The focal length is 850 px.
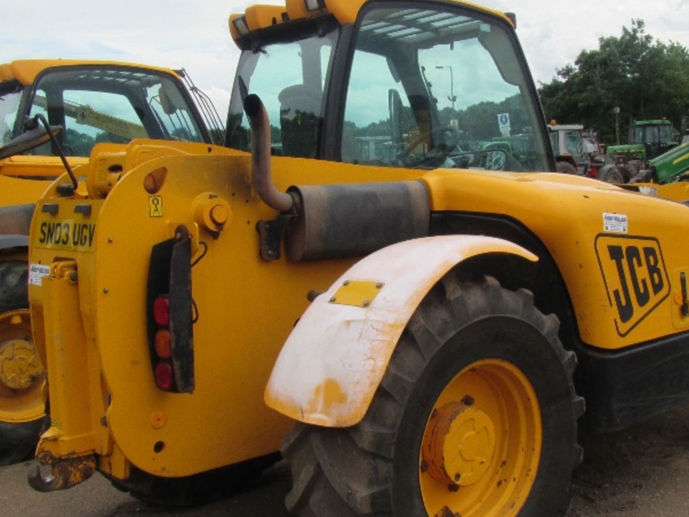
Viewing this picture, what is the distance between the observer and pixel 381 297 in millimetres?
2628

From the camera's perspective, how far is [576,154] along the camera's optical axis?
990 inches

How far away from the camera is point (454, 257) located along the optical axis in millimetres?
2754

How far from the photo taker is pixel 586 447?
169 inches

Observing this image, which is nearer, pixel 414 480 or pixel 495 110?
pixel 414 480

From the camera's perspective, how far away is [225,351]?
297 centimetres

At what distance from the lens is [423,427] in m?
2.64

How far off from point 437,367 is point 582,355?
2.90 ft

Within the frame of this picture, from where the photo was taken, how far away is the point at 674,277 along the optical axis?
3.48 metres

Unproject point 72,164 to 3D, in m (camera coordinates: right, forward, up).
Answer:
(-1.79, 5.83, 0.62)

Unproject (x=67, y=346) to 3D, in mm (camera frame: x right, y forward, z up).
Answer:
(-914, 2929, -292)

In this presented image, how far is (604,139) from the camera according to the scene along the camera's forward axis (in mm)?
39318

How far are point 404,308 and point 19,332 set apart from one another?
335 cm

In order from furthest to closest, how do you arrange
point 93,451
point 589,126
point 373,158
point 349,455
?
point 589,126
point 373,158
point 93,451
point 349,455

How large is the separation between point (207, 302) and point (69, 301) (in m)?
0.45

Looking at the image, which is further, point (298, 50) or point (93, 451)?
point (298, 50)

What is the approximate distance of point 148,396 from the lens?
2.84 metres

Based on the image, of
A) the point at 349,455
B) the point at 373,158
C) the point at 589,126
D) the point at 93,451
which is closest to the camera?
the point at 349,455

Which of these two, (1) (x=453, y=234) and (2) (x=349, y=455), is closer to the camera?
(2) (x=349, y=455)

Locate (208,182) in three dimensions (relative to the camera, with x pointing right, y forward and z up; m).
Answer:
(-0.45, 2.90, 0.25)

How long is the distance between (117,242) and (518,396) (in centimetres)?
145

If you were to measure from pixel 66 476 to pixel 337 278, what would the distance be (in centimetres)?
114

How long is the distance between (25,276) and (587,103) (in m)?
36.9
